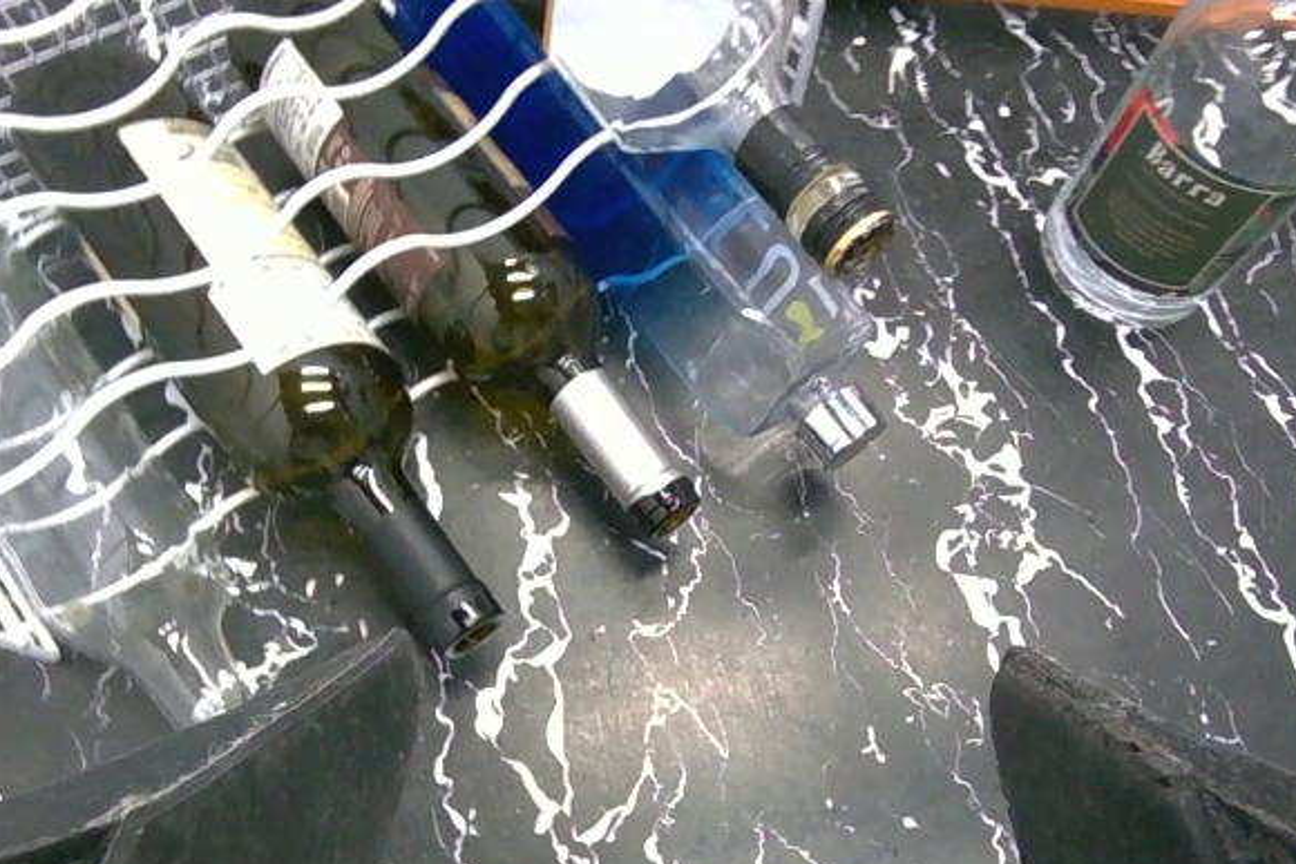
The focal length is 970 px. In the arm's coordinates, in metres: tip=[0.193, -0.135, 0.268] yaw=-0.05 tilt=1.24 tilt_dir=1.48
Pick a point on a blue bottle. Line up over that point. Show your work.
Blue bottle: pixel (760, 329)
Where the gripper would land: (625, 810)
Offset right in the image ~ 0.044 m
Offset up in the image ~ 0.179 m
Image right, in the arm's axes = (cos(yaw), sin(yaw)) = (cos(-0.05), sin(-0.05)) = (0.999, -0.050)
Image up, in the arm's axes = (-sin(yaw), cos(yaw)) = (0.050, 0.999)
Move = offset right * image right + offset up * image up = 0.044 * (0.999, -0.050) + 0.179 * (0.050, 0.999) = (0.053, 0.177) m
New position = tip + move = (0.193, -0.135) + (0.053, 0.177) = (0.246, 0.042) m
Distance to move = sqrt(0.053**2 + 0.177**2) = 0.185 m
Already lined up (within 0.02 m)? 0.185 >= 0.02, so no
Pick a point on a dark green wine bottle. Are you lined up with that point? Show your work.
Dark green wine bottle: pixel (307, 414)
Where the gripper would land: (625, 810)
Offset right in the image ~ -0.126 m
Offset up in the image ~ 0.135 m
Image right, in the arm's axes = (cos(yaw), sin(yaw)) = (cos(-0.05), sin(-0.05)) = (0.999, -0.050)
Image up, in the arm's axes = (-sin(yaw), cos(yaw)) = (0.050, 0.999)
Move = offset right * image right + offset up * image up = -0.126 * (0.999, -0.050) + 0.135 * (0.050, 0.999) = (-0.119, 0.141) m
New position = tip + move = (0.193, -0.135) + (-0.119, 0.141) = (0.074, 0.006) m
Distance to move = sqrt((-0.119)**2 + 0.141**2) = 0.185 m
Lined up (within 0.02 m)? 0.185 >= 0.02, so no
